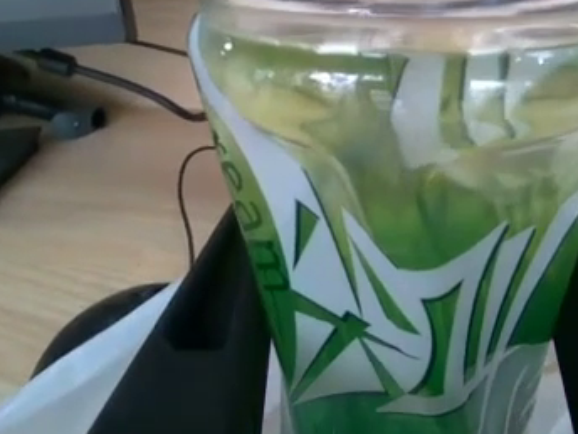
the spot at pixel (200, 133) observed depth - 43 centimetres
the spot at pixel (83, 157) depth (from camera) - 43 centimetres
farther from lens, the spot at pixel (57, 222) or the spot at pixel (89, 106) - The spot at pixel (89, 106)
farther from camera (the spot at pixel (113, 64) vs the spot at pixel (158, 167)) - The spot at pixel (113, 64)
estimated 3D distance, the spot at pixel (110, 167) to the spot at pixel (113, 64) - 10 centimetres
